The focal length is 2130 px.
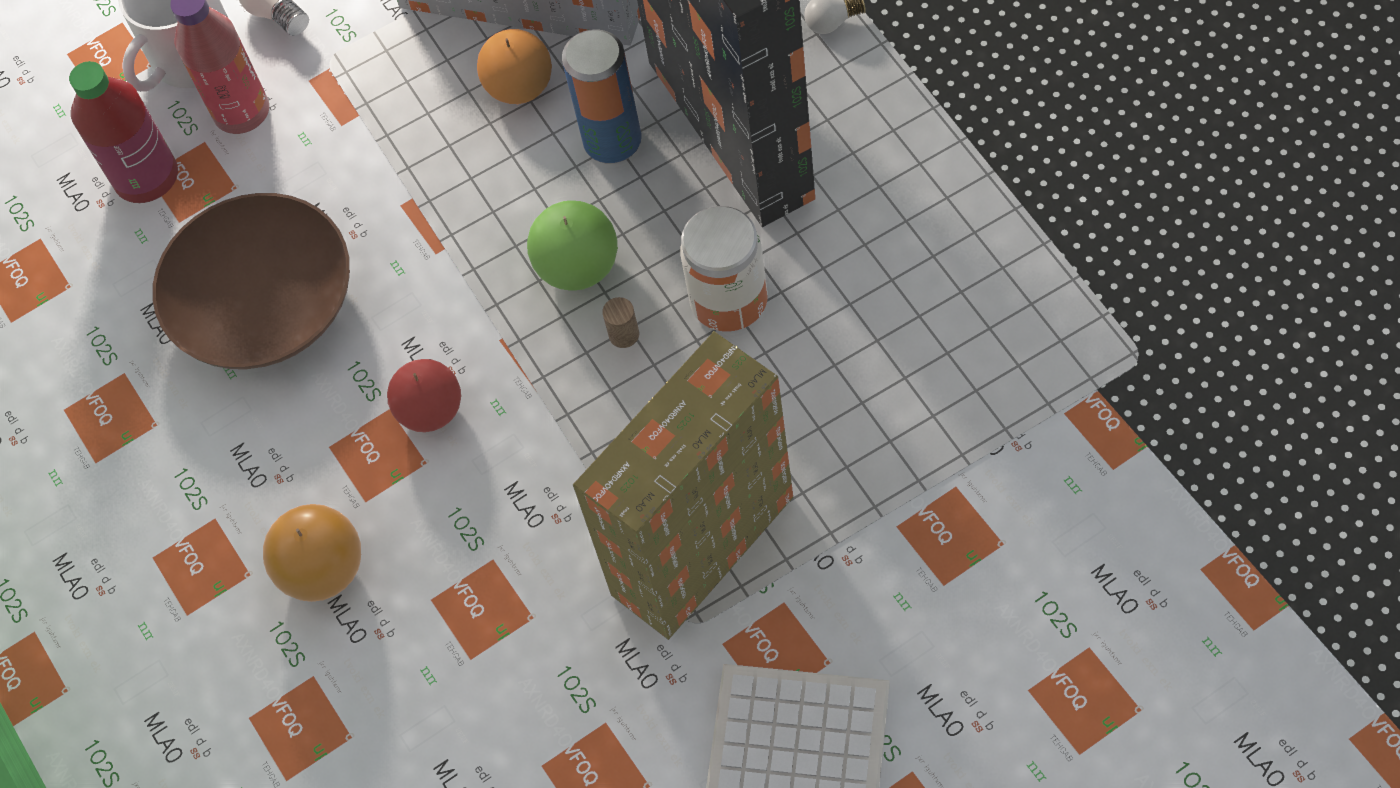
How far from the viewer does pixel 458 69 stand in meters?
1.96

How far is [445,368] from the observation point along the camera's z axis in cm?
176.9

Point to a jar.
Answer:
(723,268)

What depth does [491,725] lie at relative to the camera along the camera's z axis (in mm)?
1671

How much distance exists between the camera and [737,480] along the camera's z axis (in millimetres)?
1601

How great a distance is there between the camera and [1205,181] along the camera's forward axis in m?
2.91

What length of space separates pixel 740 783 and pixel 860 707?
10.9cm

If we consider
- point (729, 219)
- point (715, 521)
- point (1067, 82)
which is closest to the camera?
point (715, 521)

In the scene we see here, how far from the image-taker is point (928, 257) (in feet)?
5.98

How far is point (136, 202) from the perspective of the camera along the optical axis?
1925 mm

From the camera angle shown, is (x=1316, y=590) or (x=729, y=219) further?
(x=1316, y=590)

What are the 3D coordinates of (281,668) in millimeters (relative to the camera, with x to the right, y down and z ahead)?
(-336, 220, 1709)

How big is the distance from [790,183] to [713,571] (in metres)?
0.35

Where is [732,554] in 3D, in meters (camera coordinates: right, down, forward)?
(0.026, 0.128, 1.692)

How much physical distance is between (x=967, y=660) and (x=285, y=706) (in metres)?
0.54

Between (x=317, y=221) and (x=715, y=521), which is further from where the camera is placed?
(x=317, y=221)

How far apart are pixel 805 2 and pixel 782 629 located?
61.1 cm

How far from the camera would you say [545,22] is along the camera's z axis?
1.96 metres
